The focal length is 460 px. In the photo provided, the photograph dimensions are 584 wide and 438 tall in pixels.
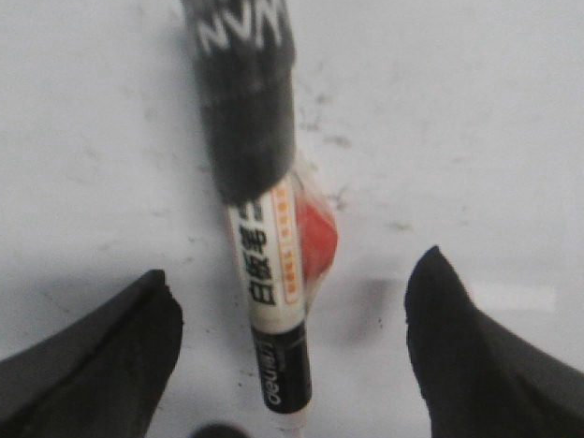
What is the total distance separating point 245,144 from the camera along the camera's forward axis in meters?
0.095

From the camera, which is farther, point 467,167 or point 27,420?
point 467,167

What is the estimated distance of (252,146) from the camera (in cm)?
9.5

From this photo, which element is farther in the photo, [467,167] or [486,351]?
[467,167]

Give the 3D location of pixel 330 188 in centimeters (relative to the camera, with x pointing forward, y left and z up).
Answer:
(12.9, -1.1, 0.9)

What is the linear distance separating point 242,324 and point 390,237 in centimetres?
5.8

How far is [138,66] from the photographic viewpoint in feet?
0.380

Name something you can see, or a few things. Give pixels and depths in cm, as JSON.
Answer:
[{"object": "marker", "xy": [269, 277], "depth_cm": 11.2}]

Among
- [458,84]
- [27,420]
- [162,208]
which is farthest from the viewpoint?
[162,208]

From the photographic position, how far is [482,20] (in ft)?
0.346

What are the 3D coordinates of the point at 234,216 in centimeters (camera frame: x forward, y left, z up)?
(10.6, 1.3, 0.1)

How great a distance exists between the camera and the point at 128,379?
94 millimetres

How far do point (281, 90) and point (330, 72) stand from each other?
0.090 feet

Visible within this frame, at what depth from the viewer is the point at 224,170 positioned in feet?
0.328

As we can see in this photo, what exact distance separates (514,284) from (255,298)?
80mm

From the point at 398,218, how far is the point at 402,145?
0.022 m

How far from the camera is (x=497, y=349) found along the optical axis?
0.081 meters

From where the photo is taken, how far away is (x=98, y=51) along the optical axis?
114 mm
